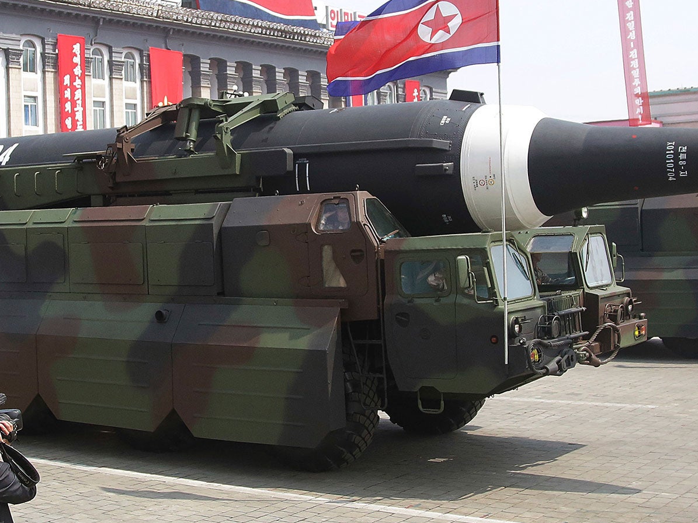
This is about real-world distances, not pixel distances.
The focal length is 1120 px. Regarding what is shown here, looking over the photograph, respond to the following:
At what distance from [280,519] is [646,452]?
3.70 m

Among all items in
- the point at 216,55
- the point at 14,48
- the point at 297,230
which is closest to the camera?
the point at 297,230

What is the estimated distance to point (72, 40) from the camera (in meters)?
42.9

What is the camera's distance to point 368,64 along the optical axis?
10259 mm

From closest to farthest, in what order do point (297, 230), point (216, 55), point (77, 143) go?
point (297, 230) → point (77, 143) → point (216, 55)

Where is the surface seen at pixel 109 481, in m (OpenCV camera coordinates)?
(-1.99, 1.83, 9.51)

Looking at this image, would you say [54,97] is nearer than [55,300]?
No

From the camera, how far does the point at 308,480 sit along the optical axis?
9389 millimetres

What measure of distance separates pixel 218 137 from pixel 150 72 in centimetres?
3740

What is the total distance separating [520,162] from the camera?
9302 millimetres

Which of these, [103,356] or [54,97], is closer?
[103,356]

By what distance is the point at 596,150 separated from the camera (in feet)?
29.7

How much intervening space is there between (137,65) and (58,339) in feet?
131

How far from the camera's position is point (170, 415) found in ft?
32.8

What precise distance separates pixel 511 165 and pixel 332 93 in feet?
6.27

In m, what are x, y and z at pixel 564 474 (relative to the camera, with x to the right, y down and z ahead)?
(1.80, 1.78, 9.27)

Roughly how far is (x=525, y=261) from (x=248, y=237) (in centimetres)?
235

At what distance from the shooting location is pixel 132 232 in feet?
33.6

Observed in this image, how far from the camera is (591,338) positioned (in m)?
9.71

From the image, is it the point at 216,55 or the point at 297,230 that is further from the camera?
the point at 216,55

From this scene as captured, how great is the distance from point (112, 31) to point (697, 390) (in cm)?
3850

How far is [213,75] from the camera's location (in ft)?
173

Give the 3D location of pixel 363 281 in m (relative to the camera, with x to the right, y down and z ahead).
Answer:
(0.12, 0.16, 9.11)
